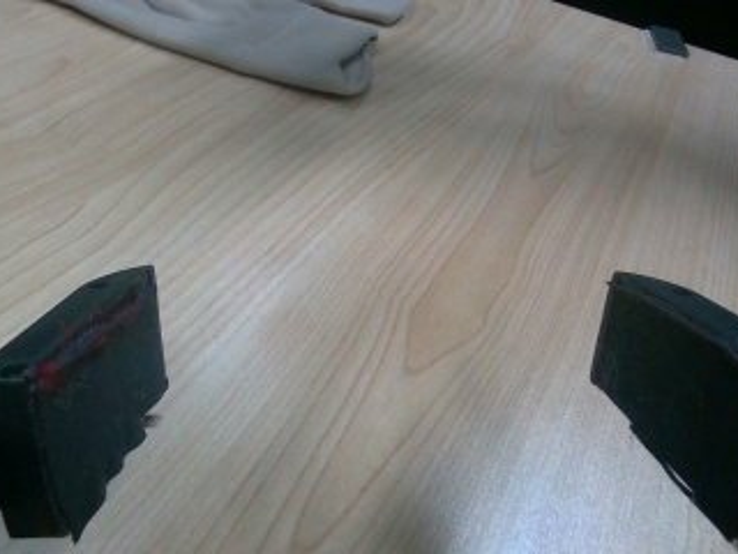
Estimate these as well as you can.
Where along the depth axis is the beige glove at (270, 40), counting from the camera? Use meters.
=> About 0.282 m
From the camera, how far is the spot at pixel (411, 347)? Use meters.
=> About 0.157 m
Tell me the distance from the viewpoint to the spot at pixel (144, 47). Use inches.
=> About 10.1 in
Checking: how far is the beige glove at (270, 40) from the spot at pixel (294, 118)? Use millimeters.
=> About 81 mm
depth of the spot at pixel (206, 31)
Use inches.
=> About 10.7 in
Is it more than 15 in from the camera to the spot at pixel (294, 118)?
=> No
